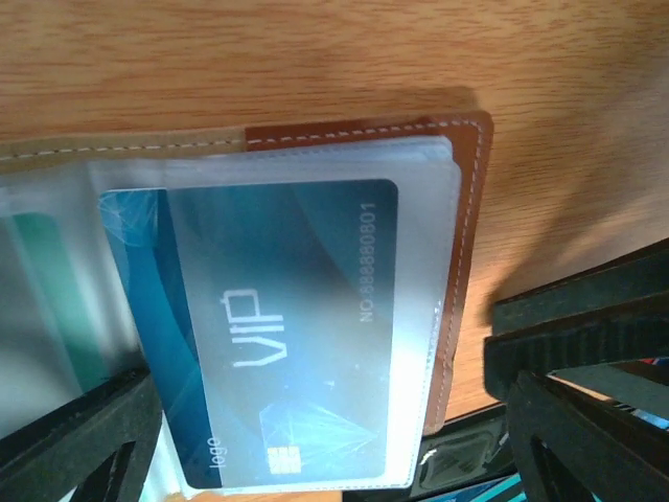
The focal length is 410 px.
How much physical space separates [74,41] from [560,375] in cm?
14.5

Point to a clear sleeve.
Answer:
[423, 314]

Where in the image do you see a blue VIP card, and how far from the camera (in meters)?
(281, 335), 0.089 meters

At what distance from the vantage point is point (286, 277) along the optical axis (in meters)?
0.084

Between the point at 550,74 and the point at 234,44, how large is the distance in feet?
0.249

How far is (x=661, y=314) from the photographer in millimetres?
80

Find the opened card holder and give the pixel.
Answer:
(470, 230)

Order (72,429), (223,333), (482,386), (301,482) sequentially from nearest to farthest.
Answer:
(72,429), (223,333), (301,482), (482,386)

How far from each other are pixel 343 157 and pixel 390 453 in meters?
0.082

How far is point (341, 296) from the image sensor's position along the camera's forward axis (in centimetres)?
8.8

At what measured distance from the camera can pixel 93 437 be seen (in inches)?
2.75

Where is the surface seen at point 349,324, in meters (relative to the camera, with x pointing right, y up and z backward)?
(0.004, -0.017, -0.091)

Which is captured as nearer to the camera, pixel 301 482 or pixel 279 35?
pixel 279 35

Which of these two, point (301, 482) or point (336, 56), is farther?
point (301, 482)

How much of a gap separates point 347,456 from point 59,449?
71mm

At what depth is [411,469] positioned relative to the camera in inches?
4.58

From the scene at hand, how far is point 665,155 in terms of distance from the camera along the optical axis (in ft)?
0.419

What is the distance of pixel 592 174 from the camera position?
120 millimetres

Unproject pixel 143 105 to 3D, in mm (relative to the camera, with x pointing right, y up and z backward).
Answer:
(-34, 26, -73)

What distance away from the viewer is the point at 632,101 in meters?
0.113
